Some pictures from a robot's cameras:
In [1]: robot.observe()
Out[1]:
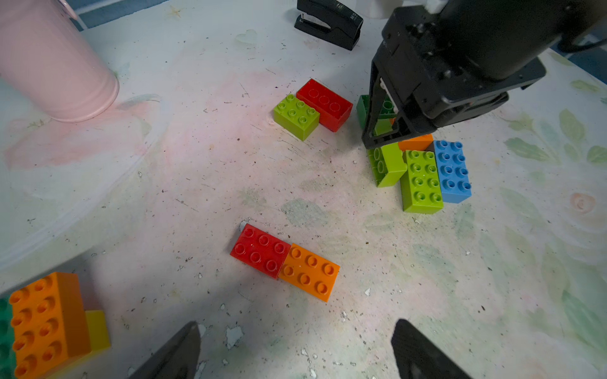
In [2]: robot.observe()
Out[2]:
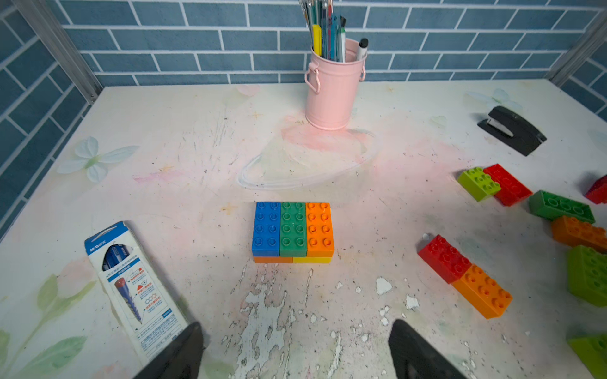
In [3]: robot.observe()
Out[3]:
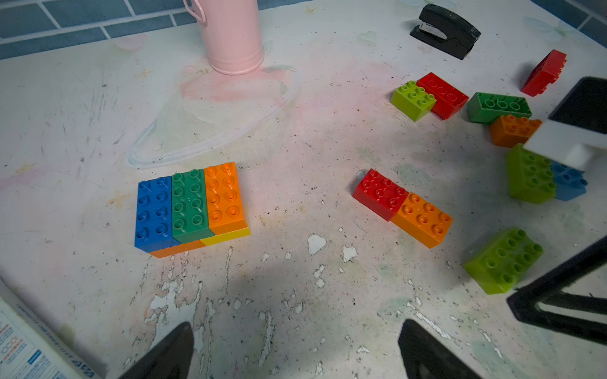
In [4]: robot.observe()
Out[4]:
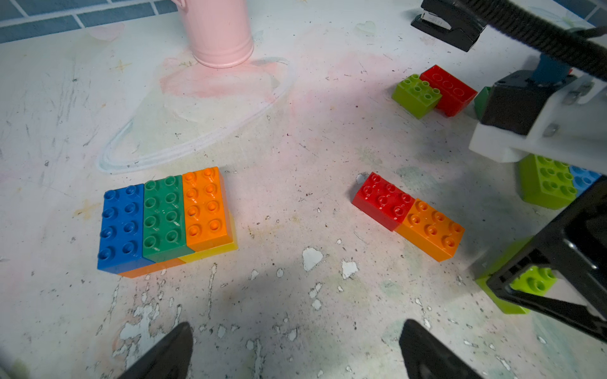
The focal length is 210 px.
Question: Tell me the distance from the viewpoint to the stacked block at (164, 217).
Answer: 0.173 meters

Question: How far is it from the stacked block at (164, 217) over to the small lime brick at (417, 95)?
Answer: 0.302 meters

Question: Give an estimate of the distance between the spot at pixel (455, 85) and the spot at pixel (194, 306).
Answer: 0.372 meters

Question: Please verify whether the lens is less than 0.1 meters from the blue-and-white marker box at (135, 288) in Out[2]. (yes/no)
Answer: No

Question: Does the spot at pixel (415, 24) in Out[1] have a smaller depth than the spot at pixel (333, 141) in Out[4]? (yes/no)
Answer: Yes

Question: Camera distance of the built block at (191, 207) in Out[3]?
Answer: 0.199 meters

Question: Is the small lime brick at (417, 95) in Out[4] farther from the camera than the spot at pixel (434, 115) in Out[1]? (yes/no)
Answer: Yes

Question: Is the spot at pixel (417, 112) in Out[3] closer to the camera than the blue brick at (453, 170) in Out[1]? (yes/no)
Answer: No

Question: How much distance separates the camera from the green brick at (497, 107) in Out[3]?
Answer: 0.281 meters

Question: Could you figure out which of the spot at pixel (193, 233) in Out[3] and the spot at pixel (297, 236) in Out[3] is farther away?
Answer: The spot at pixel (297, 236) in Out[3]

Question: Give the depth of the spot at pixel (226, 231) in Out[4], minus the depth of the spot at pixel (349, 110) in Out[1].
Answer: -0.083 meters

